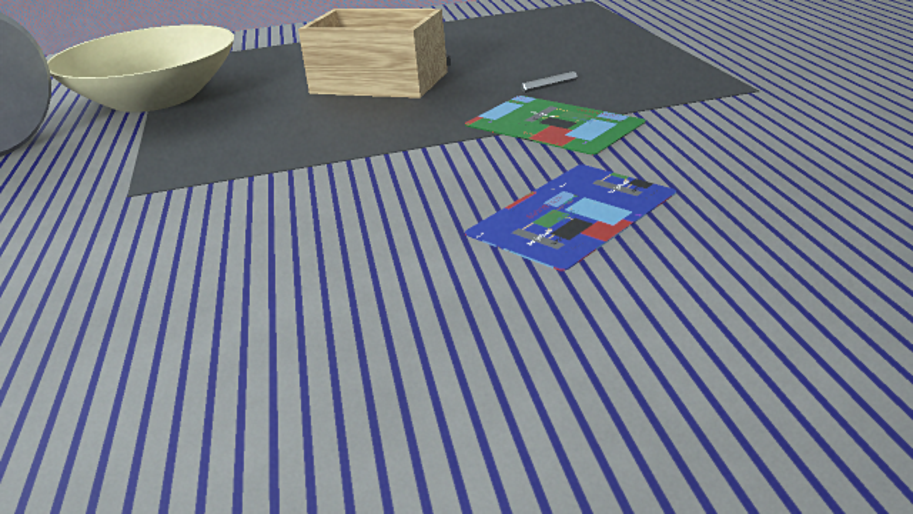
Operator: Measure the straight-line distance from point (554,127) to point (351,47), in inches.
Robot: 5.7
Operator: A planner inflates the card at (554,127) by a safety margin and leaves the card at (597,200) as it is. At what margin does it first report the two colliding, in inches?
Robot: 0.5
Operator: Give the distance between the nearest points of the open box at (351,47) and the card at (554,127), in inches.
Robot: 2.1
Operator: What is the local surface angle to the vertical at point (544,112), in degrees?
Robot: 90
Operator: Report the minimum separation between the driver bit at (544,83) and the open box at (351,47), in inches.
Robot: 2.3
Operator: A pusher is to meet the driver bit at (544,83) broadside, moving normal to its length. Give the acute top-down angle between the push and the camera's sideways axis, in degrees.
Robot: 67
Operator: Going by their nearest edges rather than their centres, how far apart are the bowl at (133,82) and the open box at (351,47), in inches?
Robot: 1.9
